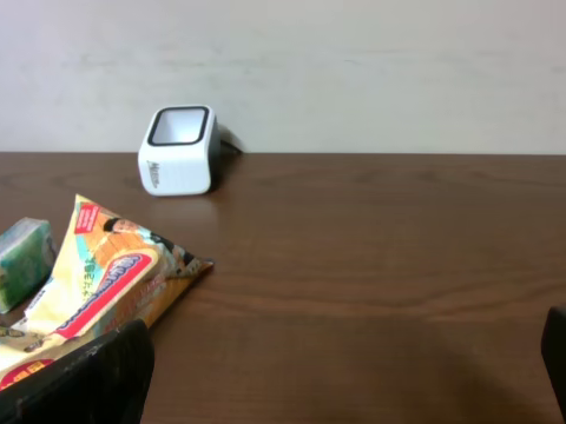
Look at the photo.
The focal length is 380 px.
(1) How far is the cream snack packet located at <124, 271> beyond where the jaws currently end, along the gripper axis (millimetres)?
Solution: Around 165mm to go.
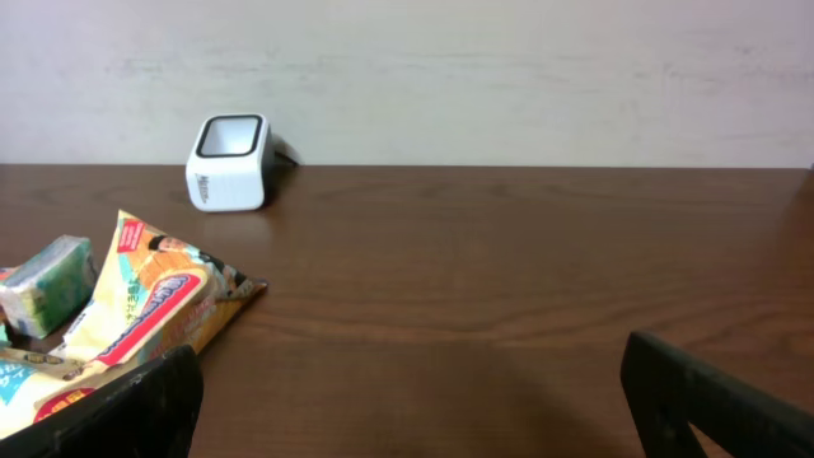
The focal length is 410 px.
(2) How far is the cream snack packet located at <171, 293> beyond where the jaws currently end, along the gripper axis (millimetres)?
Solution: Around 165mm to go.
